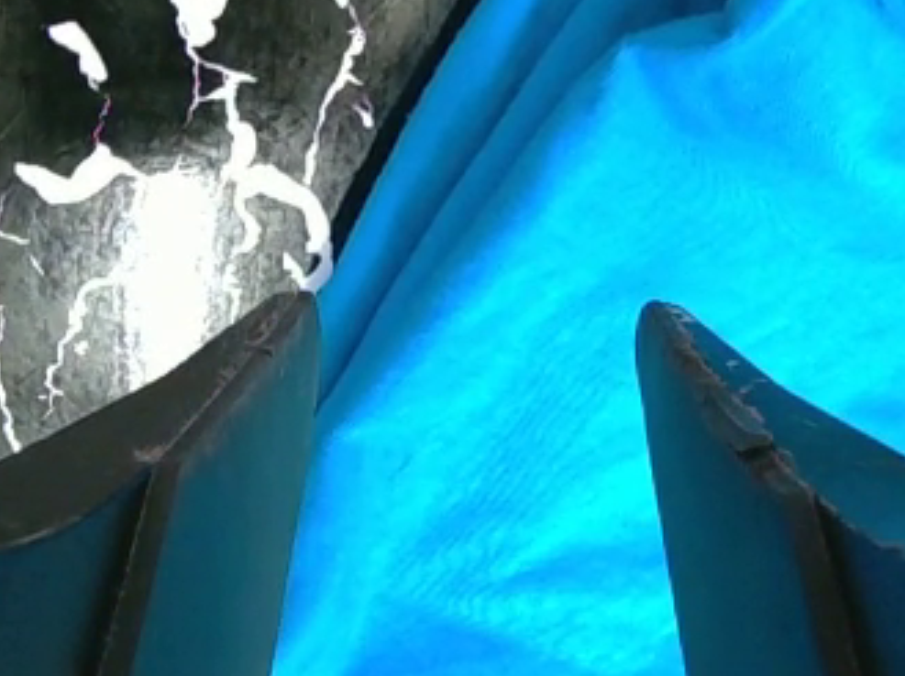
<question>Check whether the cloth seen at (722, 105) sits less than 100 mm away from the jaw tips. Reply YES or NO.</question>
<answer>YES</answer>
